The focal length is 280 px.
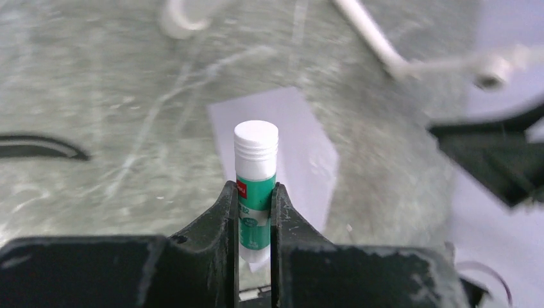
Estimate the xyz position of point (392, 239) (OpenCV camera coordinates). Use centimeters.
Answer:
(25.3, 17.4, 57.2)

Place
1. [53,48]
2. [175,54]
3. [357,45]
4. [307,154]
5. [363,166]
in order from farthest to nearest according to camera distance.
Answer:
[363,166] > [357,45] > [307,154] > [175,54] > [53,48]

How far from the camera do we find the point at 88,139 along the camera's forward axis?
24.4cm

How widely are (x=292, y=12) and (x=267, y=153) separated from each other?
31.4cm

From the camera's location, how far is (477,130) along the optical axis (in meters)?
0.283

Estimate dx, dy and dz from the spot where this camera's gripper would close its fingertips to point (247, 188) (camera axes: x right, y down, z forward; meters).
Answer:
(-0.005, -0.003, -0.024)

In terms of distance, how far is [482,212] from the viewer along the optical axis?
0.727m

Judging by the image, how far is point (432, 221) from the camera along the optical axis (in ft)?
2.217

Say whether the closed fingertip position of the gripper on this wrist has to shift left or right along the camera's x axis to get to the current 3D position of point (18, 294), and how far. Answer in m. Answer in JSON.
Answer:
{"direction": "left", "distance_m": 0.022}

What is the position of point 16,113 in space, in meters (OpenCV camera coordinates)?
(-0.200, -0.033, 0.214)

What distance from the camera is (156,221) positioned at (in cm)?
28.6

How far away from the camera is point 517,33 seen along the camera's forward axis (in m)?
0.712

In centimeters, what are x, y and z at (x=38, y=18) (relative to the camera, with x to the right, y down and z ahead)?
(-18.5, -10.9, 21.8)

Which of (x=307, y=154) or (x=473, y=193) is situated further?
(x=473, y=193)

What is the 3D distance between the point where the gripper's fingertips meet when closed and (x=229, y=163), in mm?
184

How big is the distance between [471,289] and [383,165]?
254 mm

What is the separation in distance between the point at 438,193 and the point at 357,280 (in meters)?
0.775

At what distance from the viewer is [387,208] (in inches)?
21.57

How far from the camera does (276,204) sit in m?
0.108

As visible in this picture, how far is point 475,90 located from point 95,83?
0.907 meters

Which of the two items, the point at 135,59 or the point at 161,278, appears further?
the point at 135,59

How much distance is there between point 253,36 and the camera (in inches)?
13.17

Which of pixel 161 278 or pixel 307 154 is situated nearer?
pixel 161 278

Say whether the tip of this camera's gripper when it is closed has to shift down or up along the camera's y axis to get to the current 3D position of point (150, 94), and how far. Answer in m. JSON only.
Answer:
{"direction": "up", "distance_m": 0.078}

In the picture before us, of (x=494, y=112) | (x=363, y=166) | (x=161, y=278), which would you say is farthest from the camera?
(x=494, y=112)

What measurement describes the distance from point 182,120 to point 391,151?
410 mm

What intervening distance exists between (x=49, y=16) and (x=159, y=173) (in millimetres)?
158
